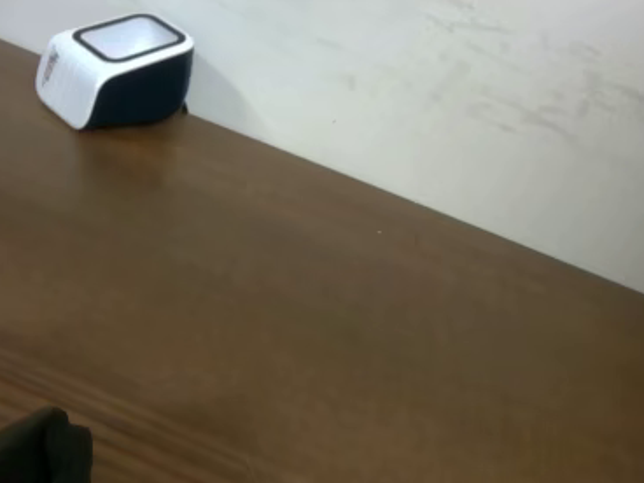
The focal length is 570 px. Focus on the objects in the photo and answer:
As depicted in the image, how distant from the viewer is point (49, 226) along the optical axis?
0.396m

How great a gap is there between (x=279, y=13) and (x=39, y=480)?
1.836 ft

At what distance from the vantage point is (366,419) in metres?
0.337

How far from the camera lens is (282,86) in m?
0.607

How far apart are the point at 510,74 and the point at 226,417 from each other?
17.08 inches

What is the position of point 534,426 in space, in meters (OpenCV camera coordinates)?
(0.146, 0.126, 0.381)

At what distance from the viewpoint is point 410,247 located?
538 mm

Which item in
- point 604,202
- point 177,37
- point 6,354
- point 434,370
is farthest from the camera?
point 604,202

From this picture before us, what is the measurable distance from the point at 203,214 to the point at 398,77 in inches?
9.95

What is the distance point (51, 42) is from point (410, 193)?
0.383 m

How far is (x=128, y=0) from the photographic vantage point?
23.60 inches

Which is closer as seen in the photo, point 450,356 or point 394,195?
point 450,356

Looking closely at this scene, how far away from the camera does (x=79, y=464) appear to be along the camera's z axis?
9.4 centimetres

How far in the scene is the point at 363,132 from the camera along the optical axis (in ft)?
2.005

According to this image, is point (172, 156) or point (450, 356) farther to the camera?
point (172, 156)

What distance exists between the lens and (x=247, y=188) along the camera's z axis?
0.533 meters

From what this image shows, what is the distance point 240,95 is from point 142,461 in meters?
0.436

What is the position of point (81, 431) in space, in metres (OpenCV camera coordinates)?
(-0.039, 0.031, 0.095)

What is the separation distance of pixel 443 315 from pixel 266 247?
153 millimetres

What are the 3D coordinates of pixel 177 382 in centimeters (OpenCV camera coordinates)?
(-7.8, 7.7, 31.7)

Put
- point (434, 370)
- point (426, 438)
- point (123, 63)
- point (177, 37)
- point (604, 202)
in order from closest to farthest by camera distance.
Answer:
point (426, 438) → point (434, 370) → point (123, 63) → point (177, 37) → point (604, 202)

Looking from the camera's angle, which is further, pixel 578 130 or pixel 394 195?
pixel 394 195

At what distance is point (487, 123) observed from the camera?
582 millimetres
